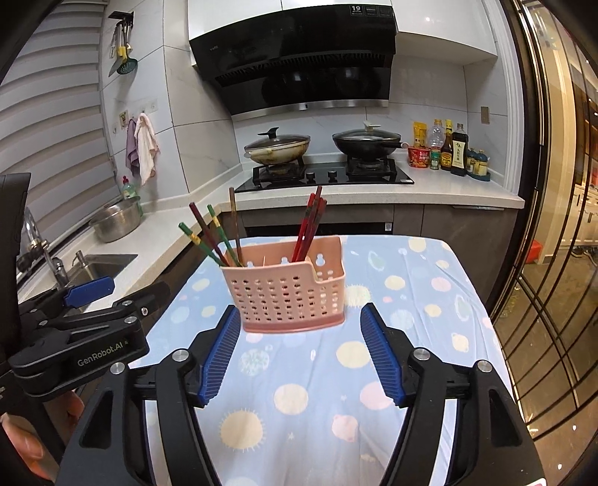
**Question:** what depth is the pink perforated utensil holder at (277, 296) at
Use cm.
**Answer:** 34.8

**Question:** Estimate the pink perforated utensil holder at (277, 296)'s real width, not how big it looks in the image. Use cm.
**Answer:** 17.7

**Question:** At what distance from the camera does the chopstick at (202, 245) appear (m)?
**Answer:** 0.295

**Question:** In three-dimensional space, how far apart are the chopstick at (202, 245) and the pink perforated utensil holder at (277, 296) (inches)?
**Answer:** 5.3

